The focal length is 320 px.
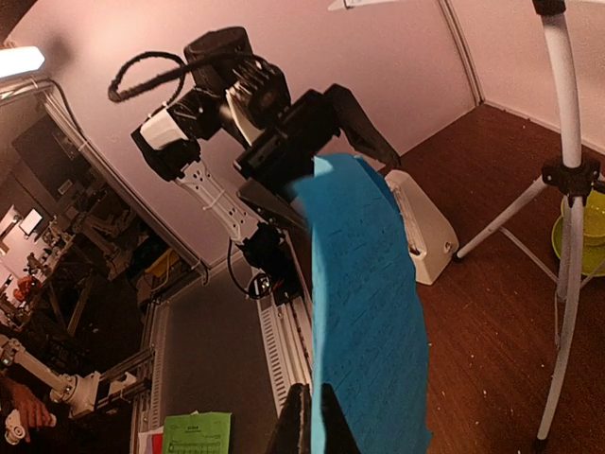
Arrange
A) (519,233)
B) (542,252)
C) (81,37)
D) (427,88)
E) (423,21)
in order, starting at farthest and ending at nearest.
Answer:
(427,88) → (423,21) → (81,37) → (519,233) → (542,252)

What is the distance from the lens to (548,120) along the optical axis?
2.043ft

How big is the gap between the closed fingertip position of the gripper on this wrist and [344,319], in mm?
28

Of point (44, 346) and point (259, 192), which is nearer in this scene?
point (259, 192)

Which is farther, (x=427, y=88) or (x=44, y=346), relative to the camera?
(x=44, y=346)

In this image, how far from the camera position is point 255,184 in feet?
0.832

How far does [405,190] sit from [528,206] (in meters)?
0.287

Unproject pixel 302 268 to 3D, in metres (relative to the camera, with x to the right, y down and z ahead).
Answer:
(-0.012, 0.102, 0.747)

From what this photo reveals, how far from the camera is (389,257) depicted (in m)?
0.142

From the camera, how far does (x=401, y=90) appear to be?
32.14 inches

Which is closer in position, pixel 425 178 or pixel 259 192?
pixel 259 192

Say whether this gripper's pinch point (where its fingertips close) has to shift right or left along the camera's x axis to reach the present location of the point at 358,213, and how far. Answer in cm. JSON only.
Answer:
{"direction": "right", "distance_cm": 1.9}

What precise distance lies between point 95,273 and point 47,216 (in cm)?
100.8

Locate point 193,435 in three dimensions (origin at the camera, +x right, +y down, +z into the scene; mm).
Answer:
(-229, 425, 523)

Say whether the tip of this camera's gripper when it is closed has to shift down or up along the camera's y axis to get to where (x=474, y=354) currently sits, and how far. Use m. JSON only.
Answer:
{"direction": "down", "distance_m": 0.137}

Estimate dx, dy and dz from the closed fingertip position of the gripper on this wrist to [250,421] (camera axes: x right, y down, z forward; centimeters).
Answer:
(-10.5, 30.6, 41.6)

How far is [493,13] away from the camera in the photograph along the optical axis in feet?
1.878

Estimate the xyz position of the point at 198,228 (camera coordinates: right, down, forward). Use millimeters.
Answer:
(-313, 11, 886)

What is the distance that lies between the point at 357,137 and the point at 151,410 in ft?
2.560

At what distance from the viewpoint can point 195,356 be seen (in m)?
0.711

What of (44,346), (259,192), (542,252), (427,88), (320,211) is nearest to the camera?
(320,211)

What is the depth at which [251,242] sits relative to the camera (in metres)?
0.667

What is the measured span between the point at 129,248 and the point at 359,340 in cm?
138.5

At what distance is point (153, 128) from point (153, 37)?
0.338m

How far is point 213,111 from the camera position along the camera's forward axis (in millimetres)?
338

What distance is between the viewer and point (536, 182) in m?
0.272

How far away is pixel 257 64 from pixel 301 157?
10.9 centimetres
